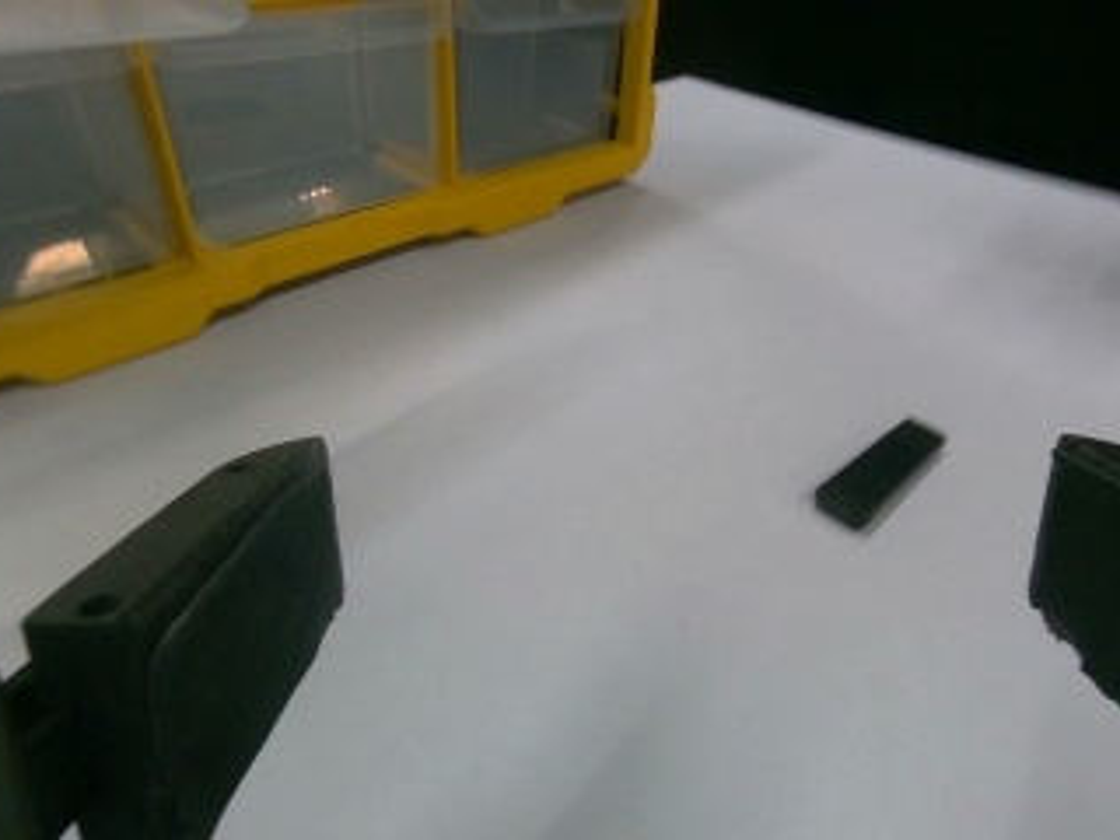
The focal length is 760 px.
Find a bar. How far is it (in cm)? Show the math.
Location: (880, 474)
Edges: (861, 453), (903, 495)
Apparent size = sqrt((903 - 861)**2 + (495 - 453)**2) = 59 px
True size ~ 2.0 cm
Depth = focal length * true size / apparent size = 760 * 2.0 / 59 = 25.8 cm
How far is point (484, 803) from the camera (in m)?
0.163
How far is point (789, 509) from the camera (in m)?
0.246
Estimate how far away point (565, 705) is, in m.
0.183
